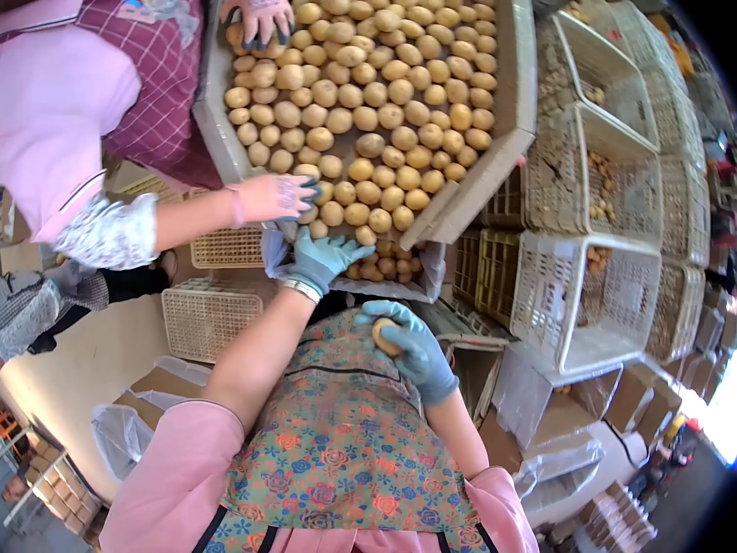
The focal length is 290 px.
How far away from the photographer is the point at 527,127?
15.75 inches

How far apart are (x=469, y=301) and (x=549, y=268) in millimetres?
578

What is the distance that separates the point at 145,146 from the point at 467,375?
3.745 feet

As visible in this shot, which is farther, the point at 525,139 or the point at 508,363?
the point at 508,363

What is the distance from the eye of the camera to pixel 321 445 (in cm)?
26.4

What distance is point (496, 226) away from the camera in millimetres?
1017

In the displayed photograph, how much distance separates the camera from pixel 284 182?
1.386ft

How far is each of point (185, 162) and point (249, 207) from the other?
252 millimetres

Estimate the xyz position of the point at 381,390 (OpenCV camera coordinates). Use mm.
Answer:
(26, 194, 464)

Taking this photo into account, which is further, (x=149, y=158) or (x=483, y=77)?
(x=483, y=77)

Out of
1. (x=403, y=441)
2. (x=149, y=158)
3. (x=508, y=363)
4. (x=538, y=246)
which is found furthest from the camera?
(x=508, y=363)

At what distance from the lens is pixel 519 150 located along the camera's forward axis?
1.376 ft

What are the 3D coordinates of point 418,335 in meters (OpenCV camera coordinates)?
(0.069, 0.079, 0.378)

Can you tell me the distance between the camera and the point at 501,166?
0.429m

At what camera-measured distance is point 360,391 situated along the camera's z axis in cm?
42.9

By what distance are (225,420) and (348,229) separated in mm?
437

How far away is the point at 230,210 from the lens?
36.9 cm

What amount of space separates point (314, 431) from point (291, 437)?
29mm

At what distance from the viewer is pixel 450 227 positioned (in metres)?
0.472

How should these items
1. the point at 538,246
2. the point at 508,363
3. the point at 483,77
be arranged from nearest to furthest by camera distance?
the point at 483,77
the point at 538,246
the point at 508,363

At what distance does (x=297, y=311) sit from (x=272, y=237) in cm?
29.3

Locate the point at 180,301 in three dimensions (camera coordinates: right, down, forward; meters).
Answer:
(-0.834, 0.110, 1.071)

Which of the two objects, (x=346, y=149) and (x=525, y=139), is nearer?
(x=525, y=139)
